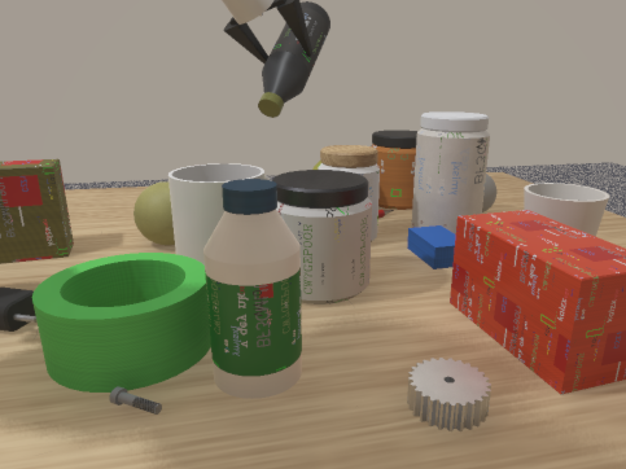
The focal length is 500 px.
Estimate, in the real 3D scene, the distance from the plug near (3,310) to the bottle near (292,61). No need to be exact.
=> 439 millimeters.
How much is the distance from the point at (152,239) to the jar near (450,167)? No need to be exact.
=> 314 millimeters.
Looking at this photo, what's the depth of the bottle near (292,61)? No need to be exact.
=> 647 millimeters.
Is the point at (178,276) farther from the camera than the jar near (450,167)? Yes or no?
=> No.
